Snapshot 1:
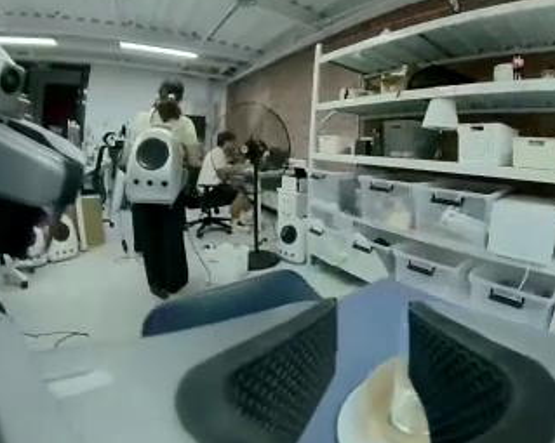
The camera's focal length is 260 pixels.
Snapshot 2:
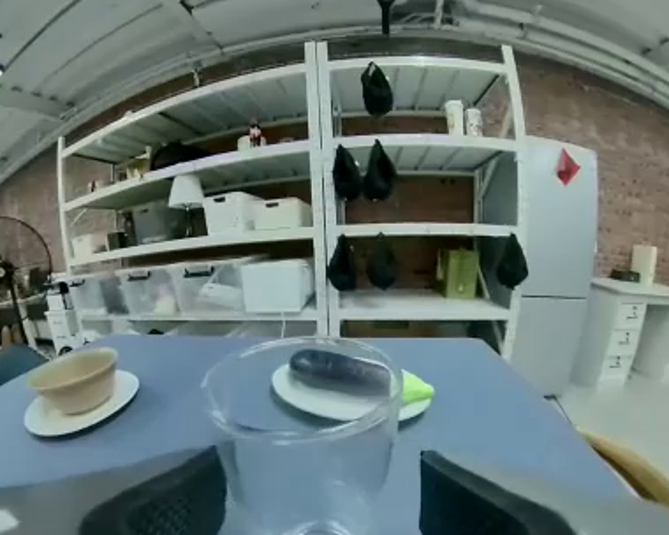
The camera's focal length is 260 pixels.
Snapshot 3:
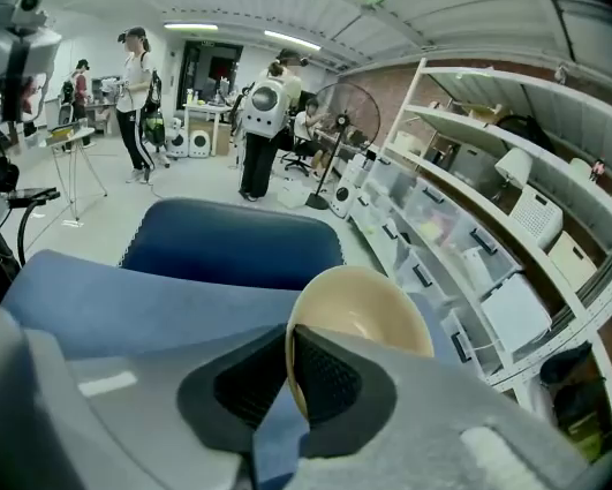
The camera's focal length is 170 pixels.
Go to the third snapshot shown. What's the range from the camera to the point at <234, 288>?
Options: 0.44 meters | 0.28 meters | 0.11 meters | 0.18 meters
0.18 meters

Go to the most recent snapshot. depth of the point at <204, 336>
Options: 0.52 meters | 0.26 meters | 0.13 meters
0.13 meters

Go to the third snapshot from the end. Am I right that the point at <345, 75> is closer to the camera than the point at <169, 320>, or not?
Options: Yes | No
No

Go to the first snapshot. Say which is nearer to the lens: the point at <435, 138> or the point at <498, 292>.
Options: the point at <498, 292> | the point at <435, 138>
the point at <498, 292>

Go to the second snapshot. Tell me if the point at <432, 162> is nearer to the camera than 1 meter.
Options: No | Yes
No

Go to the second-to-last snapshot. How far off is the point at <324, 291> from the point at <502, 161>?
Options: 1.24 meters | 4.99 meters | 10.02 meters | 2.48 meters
1.24 meters

